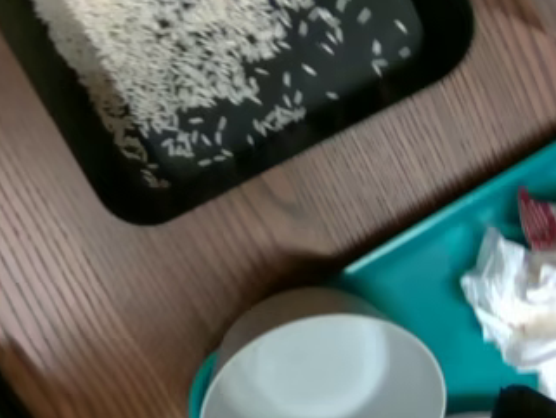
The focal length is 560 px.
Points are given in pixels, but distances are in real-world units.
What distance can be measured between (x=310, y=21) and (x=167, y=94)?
0.081m

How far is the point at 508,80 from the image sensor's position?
297 mm

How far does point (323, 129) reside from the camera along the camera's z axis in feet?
0.949

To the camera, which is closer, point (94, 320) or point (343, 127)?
point (343, 127)

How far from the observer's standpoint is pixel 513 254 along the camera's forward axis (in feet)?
0.918

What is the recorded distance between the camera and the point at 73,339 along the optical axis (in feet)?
1.052

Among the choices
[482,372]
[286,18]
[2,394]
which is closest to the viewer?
[286,18]

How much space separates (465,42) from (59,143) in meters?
0.206

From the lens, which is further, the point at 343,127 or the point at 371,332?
the point at 371,332

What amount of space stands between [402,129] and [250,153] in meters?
0.080

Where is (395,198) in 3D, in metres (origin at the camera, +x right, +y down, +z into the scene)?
(0.062, -0.006, 0.309)

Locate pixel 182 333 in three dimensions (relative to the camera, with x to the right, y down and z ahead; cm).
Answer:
(-5.6, 7.2, 32.3)

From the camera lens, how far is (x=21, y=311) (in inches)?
12.40

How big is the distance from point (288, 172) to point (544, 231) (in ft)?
0.423

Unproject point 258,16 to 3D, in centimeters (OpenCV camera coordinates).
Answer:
(-1.0, -9.5, 27.9)

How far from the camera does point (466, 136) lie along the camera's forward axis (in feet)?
0.994

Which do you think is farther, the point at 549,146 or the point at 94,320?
the point at 94,320

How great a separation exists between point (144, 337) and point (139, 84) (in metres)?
0.144

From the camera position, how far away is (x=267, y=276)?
31.7cm

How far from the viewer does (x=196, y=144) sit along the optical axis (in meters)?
0.294

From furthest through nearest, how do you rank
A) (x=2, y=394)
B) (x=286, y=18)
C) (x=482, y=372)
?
(x=482, y=372) → (x=2, y=394) → (x=286, y=18)

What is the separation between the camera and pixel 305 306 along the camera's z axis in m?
0.266

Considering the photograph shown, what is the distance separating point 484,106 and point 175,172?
16.3cm
